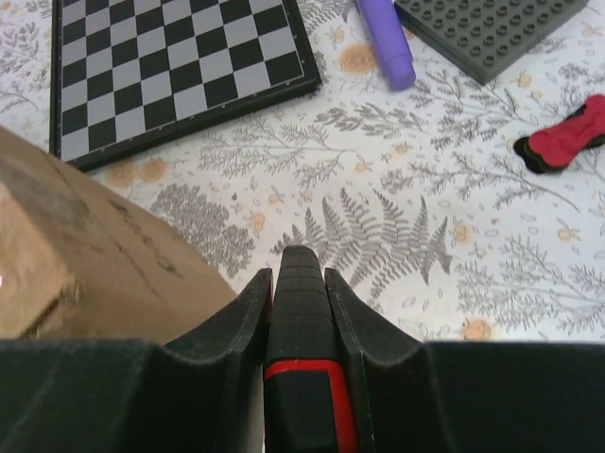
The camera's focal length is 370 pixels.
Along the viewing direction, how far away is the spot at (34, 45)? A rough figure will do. Depth: 52 cm.
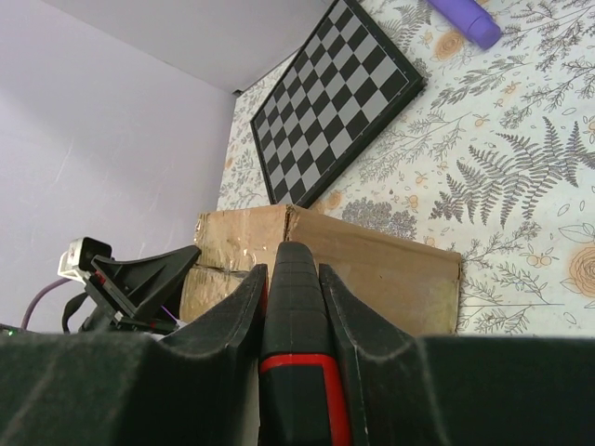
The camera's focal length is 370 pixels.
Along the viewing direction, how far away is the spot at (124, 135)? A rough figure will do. Depth: 81 cm.
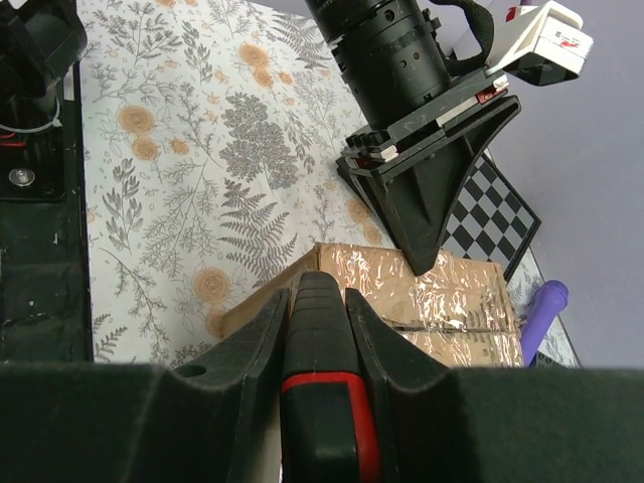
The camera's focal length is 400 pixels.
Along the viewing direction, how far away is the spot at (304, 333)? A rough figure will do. Depth: 10 cm.
